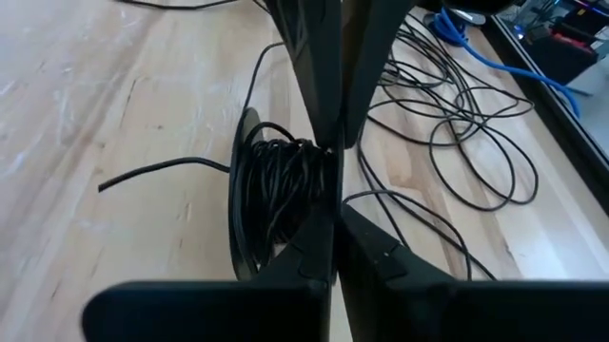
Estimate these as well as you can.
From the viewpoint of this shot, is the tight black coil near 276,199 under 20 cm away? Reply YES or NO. YES
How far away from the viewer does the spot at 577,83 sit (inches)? 107.7 in
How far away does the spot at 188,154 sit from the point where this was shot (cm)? 17.6 cm
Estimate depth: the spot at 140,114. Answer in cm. 18.1 cm
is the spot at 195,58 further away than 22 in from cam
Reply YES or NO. NO
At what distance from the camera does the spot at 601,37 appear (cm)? 232.9 cm
